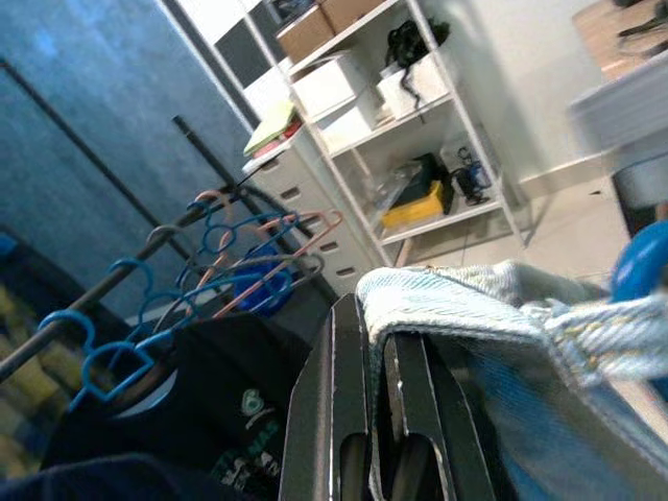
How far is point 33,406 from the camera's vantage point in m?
0.533

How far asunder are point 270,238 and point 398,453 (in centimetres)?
70.2

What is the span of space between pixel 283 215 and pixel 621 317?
71.1 centimetres

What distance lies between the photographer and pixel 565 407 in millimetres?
84

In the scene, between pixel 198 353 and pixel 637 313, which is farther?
pixel 198 353

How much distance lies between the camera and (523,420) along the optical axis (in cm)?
8.9

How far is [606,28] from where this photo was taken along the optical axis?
83.0 centimetres

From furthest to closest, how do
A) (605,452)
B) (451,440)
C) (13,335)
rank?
(13,335) → (605,452) → (451,440)

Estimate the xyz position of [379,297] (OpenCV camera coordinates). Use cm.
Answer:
(0.9, 1.1, 9.1)

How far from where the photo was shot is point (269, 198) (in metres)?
0.818

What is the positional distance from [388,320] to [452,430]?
2.1cm

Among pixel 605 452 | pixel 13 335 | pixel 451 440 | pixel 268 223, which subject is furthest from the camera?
pixel 268 223

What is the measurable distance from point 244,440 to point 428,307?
0.592 m

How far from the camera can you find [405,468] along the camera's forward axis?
6.4cm

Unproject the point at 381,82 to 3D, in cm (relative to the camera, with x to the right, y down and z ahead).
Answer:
(15.8, -58.2, 148.7)

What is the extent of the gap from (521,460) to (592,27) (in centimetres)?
106.1

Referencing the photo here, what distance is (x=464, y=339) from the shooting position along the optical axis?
0.276 feet

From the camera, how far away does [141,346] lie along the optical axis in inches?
20.98

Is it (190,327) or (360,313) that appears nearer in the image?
(360,313)

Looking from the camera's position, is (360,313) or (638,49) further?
(638,49)

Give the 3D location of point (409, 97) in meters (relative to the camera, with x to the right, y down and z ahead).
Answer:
(0.255, -0.527, 1.477)

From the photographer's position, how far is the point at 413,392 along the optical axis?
69mm
